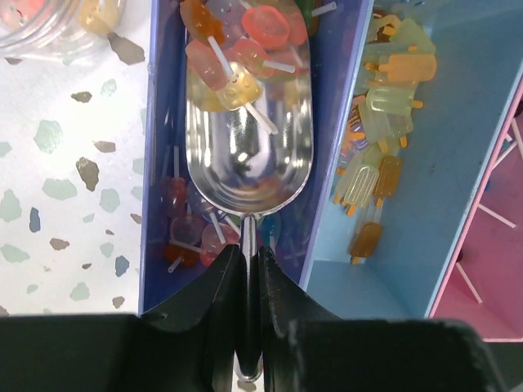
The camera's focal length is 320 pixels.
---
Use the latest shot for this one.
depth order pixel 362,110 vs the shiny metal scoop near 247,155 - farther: Pixel 362,110.
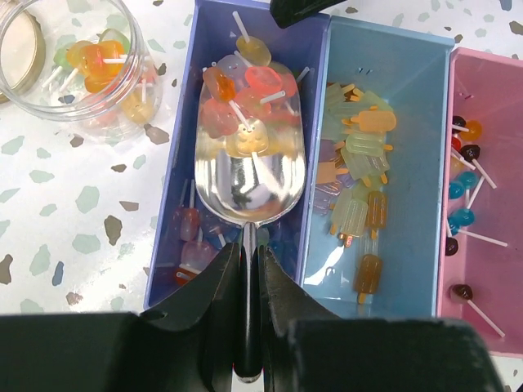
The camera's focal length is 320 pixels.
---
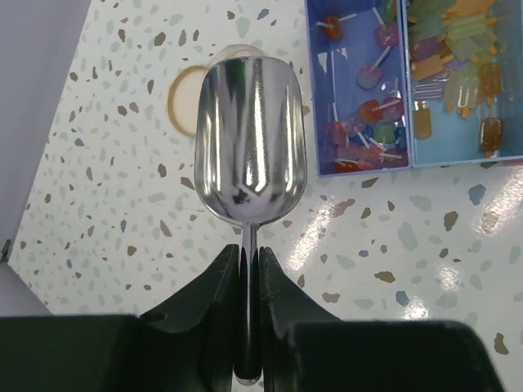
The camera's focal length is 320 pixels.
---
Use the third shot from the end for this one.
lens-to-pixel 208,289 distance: 91mm.
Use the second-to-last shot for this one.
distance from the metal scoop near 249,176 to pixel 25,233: 166mm.
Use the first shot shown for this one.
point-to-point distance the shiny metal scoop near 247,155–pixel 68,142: 109mm.
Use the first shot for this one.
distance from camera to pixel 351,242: 228mm.
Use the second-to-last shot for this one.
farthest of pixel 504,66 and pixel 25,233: Pixel 25,233.
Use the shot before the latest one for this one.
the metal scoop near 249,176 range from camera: 169mm.
